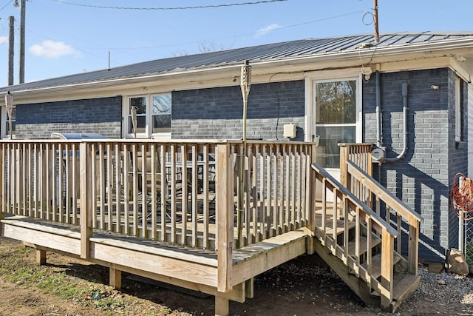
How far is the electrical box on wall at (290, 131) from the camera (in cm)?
612.5
